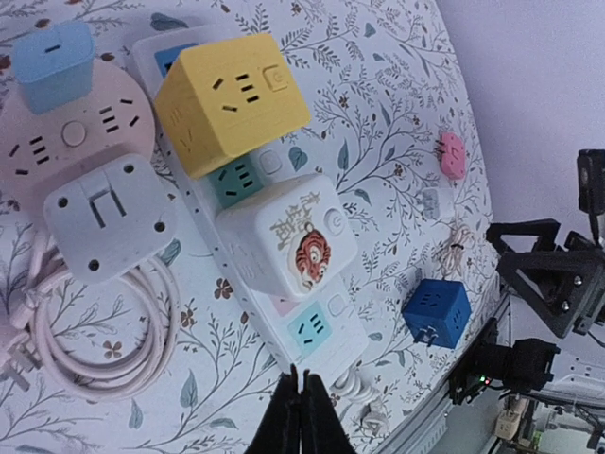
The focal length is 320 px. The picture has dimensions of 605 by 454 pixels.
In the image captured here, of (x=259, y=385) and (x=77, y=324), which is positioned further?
(x=259, y=385)

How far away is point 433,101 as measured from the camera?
43.3 cm

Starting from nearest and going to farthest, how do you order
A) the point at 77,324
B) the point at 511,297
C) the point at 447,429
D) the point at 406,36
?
the point at 77,324, the point at 406,36, the point at 447,429, the point at 511,297

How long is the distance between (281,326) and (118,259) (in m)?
0.125

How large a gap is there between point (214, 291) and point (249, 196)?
3.07 inches

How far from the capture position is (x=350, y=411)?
304mm

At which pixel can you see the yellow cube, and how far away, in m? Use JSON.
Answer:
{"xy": [232, 99], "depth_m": 0.144}

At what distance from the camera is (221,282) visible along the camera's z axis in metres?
0.231

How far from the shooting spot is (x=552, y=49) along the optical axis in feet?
1.322

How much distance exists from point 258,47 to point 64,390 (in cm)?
24.3

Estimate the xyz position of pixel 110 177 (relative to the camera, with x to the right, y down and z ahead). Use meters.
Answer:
(-0.098, -0.024, 0.146)

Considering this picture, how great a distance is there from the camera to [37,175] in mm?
134

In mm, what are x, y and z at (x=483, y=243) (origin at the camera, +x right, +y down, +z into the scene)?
(334, 37, 522)

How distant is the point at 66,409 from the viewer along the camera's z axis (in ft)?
0.499

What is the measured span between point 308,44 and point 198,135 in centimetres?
20.3

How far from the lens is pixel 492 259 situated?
1.801 feet

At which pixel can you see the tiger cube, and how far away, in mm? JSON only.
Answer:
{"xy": [293, 236], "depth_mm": 162}

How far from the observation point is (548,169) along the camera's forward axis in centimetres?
48.5

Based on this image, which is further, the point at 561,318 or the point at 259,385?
the point at 259,385

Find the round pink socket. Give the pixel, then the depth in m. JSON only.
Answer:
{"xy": [66, 142], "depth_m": 0.144}
